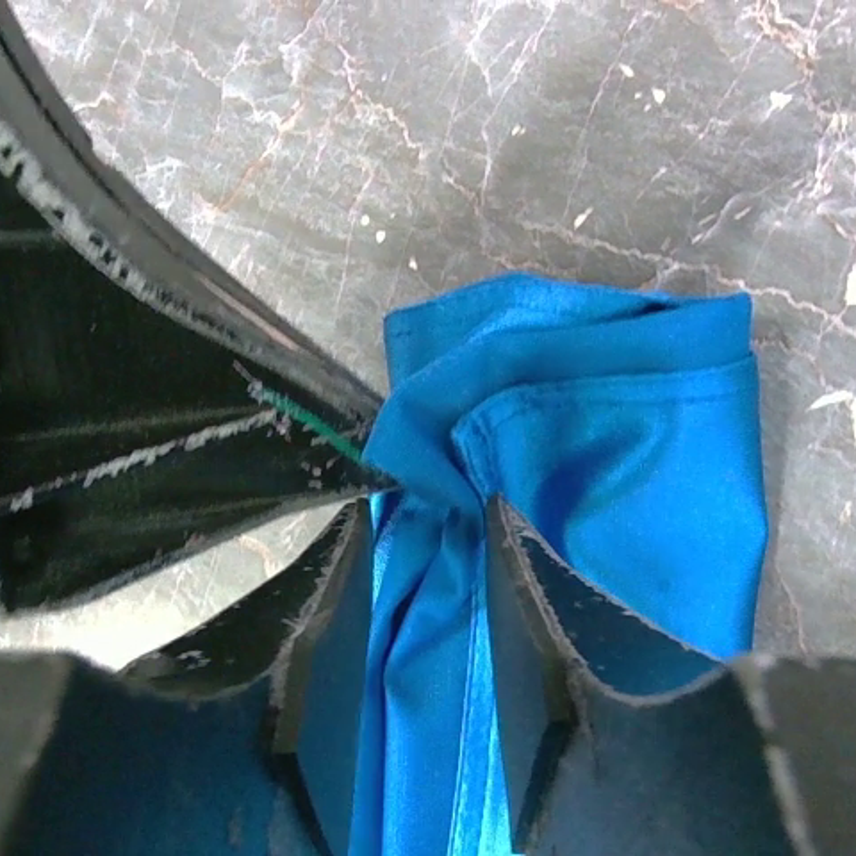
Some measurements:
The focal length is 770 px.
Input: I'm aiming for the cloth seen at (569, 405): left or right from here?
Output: right
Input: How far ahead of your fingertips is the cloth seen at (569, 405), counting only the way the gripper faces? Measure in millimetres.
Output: 19
